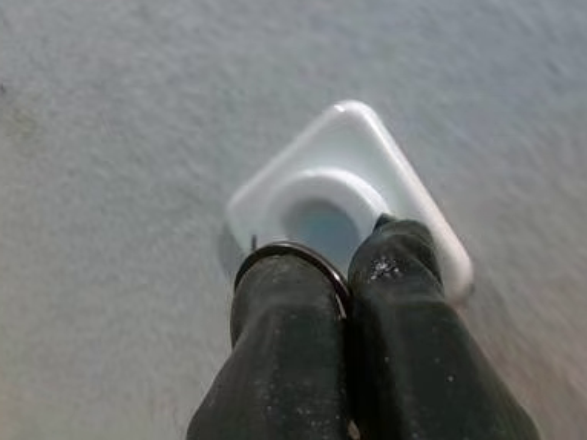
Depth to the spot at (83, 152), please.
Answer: 161 millimeters
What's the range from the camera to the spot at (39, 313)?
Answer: 186 millimeters
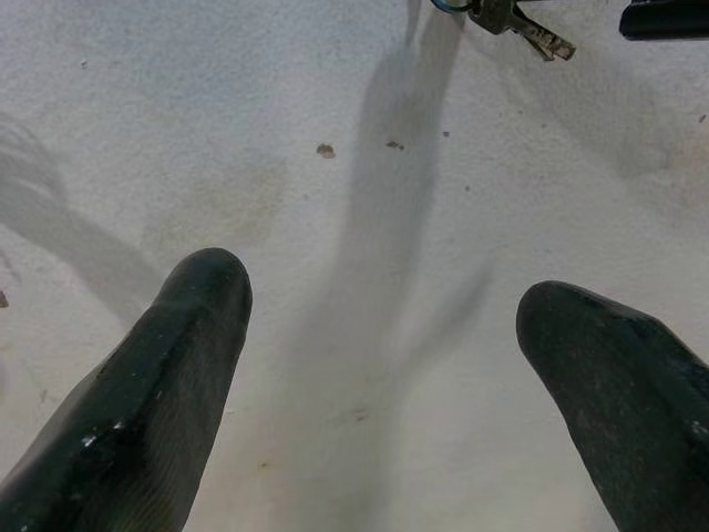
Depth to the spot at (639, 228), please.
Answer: 275 millimeters
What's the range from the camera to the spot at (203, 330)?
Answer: 72 millimeters
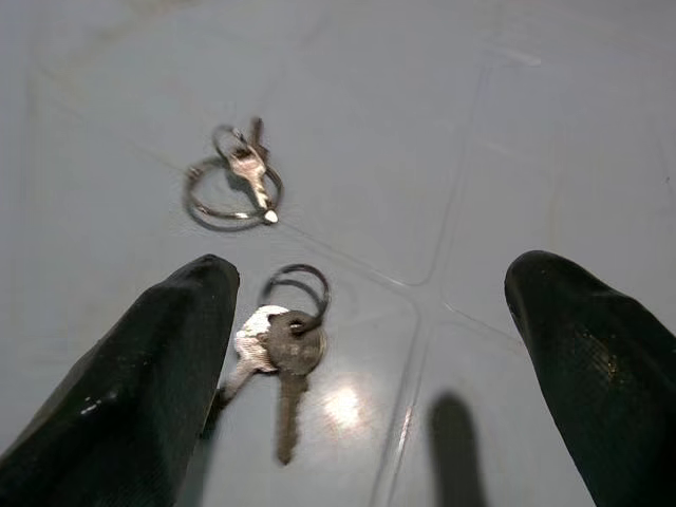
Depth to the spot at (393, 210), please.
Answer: 192 millimeters
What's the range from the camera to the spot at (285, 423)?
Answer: 131 millimeters
